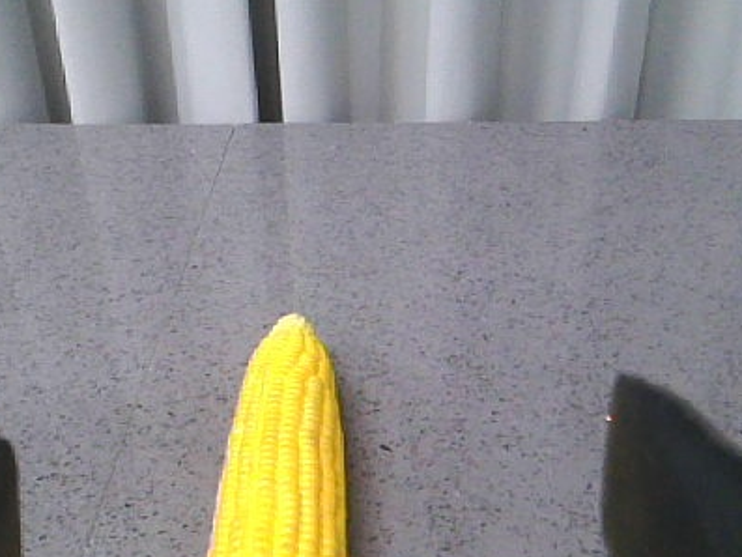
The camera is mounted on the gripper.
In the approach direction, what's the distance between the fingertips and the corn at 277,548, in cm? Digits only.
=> 16.4
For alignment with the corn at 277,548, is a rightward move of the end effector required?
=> no
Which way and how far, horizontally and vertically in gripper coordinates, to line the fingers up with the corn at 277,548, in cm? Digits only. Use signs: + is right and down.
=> -1.2, 14.6
